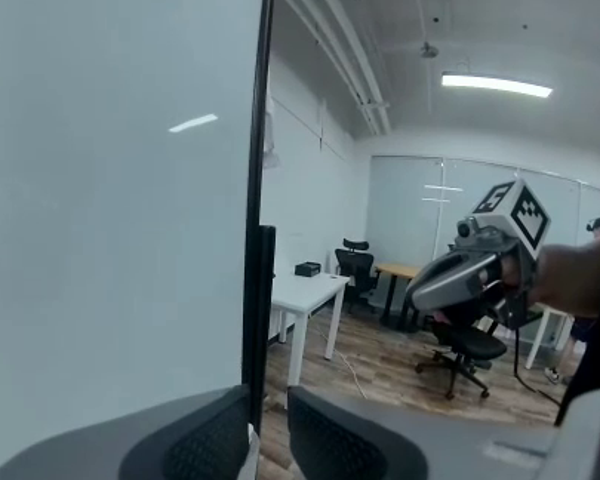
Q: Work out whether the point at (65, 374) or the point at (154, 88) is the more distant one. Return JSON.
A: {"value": "point at (154, 88)"}
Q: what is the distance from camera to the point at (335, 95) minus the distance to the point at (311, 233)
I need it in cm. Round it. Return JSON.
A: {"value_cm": 38}
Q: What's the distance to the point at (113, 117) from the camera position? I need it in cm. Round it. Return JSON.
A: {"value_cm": 10}
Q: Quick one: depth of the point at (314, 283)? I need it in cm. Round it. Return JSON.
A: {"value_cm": 163}
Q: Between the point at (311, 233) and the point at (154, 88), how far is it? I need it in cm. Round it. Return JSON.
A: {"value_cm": 237}
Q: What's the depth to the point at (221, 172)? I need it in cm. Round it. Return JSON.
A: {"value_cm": 19}
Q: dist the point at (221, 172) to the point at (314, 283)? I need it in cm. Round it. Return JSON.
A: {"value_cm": 150}
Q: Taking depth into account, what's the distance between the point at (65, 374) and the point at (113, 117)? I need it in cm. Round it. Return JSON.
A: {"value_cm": 16}
